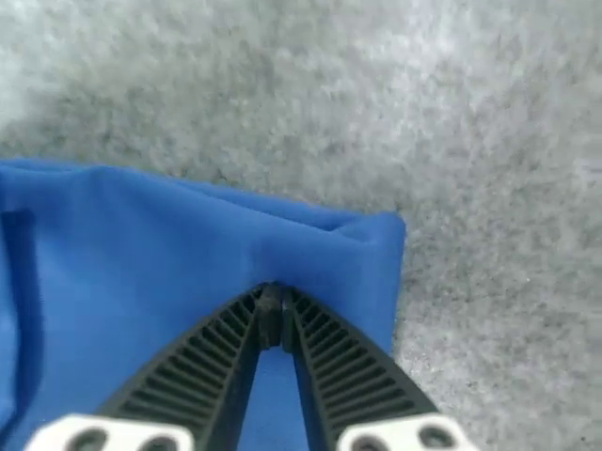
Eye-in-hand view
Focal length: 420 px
Prompt: Depth of the surface at x=469, y=422 minus depth of the surface at x=351, y=367?
(A) 0.025 m
(B) 0.045 m
Response: B

Prompt: Judge whether the surface at x=331, y=260 lies more than 0.05 m away from the camera.
(A) Yes
(B) No
Response: A

Prompt: Tell me how far into the scene the surface at x=324, y=151 sits, measured from the camera.
(A) 0.136 m
(B) 0.248 m
(C) 0.075 m
Response: A

